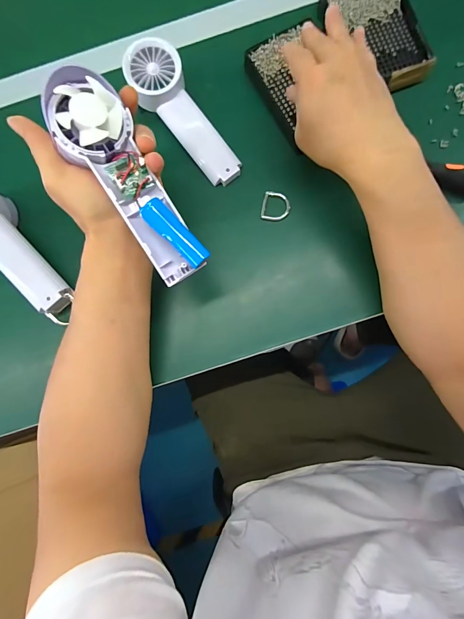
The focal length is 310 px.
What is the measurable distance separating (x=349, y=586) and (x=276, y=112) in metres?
0.47

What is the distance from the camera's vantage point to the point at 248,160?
0.37 m

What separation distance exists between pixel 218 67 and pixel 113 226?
10.30 inches

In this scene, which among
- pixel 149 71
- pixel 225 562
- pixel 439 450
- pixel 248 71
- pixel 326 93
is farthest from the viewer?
pixel 439 450

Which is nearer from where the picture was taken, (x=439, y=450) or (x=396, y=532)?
(x=396, y=532)

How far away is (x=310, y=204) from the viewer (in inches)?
14.27

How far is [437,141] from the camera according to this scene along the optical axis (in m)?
0.36

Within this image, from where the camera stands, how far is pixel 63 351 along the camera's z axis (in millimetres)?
294

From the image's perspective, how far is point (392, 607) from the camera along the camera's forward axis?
0.700ft

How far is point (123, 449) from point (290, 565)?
17.8cm

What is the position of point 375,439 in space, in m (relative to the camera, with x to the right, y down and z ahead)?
(0.218, 0.197, 0.474)

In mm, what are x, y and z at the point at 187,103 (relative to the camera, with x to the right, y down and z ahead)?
(-51, -238, 361)

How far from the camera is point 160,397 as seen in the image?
1.12 metres

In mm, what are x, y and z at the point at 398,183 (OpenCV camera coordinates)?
(140, -106, 262)

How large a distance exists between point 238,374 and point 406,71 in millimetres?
504

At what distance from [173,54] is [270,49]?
115mm

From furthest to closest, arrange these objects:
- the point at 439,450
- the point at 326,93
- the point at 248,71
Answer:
the point at 439,450 → the point at 248,71 → the point at 326,93

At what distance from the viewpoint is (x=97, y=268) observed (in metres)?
0.28

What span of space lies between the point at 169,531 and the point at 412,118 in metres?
1.24

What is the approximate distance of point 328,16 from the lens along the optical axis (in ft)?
1.05

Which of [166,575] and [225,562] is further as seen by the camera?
[225,562]

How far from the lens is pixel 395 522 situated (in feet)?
1.05
